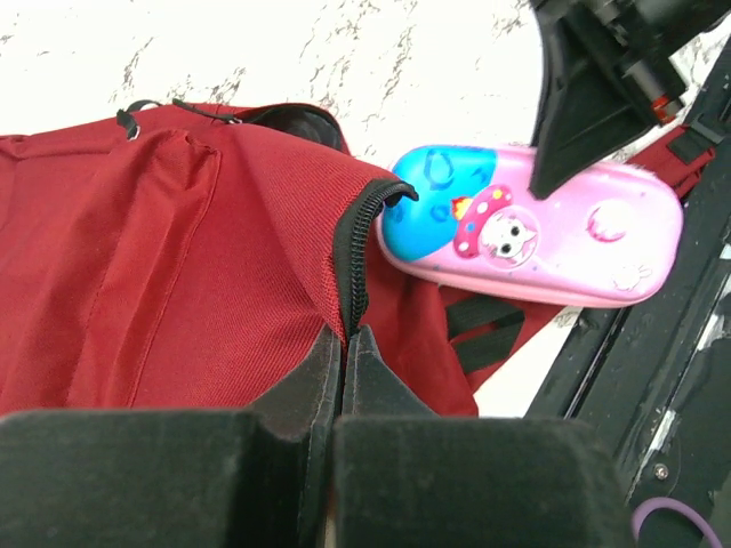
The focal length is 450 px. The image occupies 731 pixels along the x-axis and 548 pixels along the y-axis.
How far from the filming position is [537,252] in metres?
0.326

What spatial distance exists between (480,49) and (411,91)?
0.279ft

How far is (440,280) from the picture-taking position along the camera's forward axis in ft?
1.117

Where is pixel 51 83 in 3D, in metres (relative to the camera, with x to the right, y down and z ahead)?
(-0.293, -0.181, 0.409)

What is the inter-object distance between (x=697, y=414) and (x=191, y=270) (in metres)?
0.404

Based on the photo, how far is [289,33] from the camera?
431mm

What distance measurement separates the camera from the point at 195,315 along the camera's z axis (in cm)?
24.8

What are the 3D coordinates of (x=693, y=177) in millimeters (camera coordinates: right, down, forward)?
(303, -95, 412)

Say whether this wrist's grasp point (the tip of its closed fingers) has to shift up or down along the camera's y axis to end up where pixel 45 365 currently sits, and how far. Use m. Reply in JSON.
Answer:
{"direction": "down", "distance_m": 0.033}

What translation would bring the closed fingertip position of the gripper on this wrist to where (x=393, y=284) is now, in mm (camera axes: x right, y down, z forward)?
(26, -14, 209)

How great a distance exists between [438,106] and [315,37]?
0.453ft

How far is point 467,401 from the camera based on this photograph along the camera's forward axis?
0.324 metres

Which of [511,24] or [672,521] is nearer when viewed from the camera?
[672,521]

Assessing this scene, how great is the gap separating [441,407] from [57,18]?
1.639 feet

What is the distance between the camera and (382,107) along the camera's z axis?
1.369 ft

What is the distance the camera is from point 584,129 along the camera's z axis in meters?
0.282

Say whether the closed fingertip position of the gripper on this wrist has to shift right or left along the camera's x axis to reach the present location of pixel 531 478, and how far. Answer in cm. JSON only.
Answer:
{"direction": "right", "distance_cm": 1.8}

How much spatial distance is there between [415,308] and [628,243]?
16.2cm

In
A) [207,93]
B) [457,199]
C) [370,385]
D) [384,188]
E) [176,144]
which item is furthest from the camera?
[207,93]

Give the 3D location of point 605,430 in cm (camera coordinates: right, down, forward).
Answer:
(19.3, 12.3, 36.0)

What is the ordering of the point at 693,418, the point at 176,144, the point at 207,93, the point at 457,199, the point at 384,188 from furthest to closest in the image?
the point at 207,93 > the point at 693,418 > the point at 457,199 > the point at 176,144 > the point at 384,188

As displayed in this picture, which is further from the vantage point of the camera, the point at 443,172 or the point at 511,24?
the point at 511,24

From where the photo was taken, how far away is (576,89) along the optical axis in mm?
263

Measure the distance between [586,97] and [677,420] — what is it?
27.2 cm

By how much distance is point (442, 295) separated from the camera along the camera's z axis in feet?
1.162

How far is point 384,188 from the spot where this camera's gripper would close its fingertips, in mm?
51
